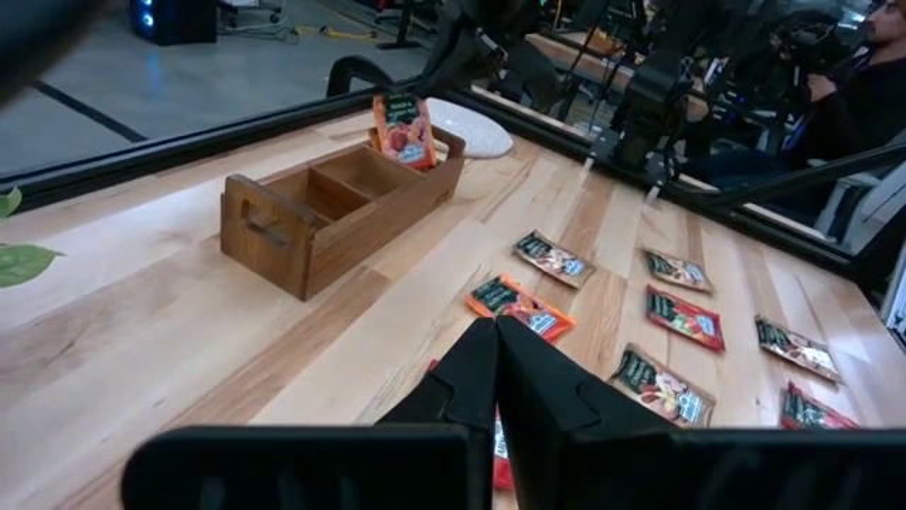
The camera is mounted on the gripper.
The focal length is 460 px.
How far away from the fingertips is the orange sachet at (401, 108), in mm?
372 millimetres.

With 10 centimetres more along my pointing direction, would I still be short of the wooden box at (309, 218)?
Yes.

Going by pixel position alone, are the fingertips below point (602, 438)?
No.

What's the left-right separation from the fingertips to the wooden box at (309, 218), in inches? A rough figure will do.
Approximately 4 inches left.

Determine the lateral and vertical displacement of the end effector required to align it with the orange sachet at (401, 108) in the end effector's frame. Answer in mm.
Shift 63 millimetres left and 42 millimetres up.

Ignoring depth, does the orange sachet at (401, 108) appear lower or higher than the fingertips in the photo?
In the photo, the orange sachet at (401, 108) appears higher than the fingertips.

